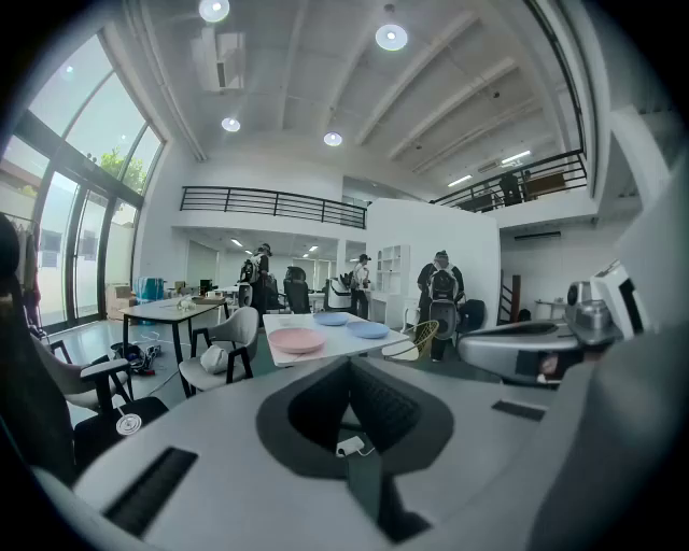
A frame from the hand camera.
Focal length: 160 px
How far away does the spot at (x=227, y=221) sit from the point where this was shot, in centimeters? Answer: 387.5cm
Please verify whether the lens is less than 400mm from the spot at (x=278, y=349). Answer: Nope
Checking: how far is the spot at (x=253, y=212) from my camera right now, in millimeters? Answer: 4188mm
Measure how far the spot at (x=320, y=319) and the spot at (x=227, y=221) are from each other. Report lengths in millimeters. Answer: 4631mm
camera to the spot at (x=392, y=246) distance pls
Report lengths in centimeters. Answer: 366.0cm
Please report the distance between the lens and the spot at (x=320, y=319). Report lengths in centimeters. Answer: 106.7cm
